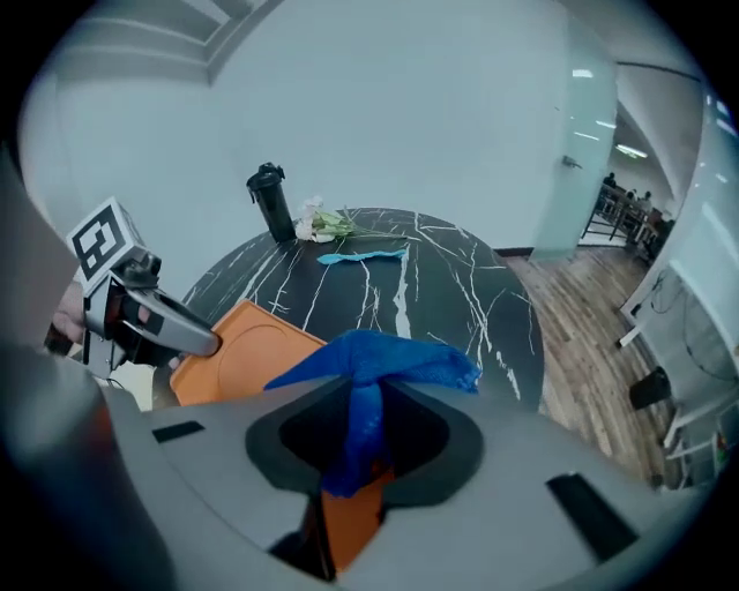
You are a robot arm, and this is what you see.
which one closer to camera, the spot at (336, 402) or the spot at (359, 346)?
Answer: the spot at (336, 402)
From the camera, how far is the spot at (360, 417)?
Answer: around 10cm
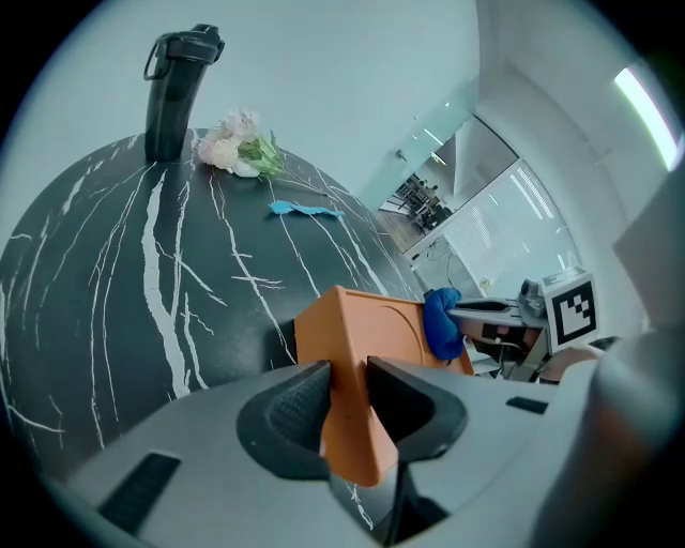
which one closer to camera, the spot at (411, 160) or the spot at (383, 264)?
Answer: the spot at (383, 264)
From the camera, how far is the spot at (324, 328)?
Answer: around 12cm
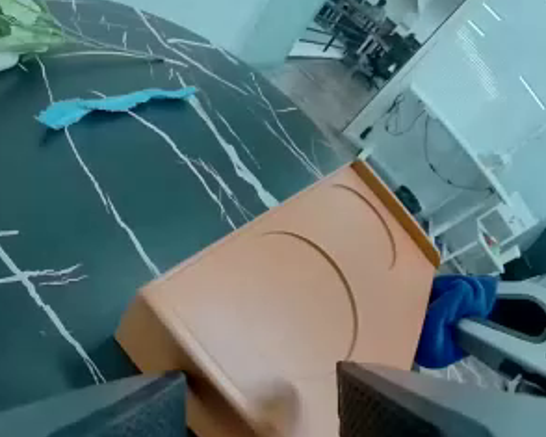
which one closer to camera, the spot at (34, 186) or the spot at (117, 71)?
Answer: the spot at (34, 186)
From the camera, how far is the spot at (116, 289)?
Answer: around 16cm
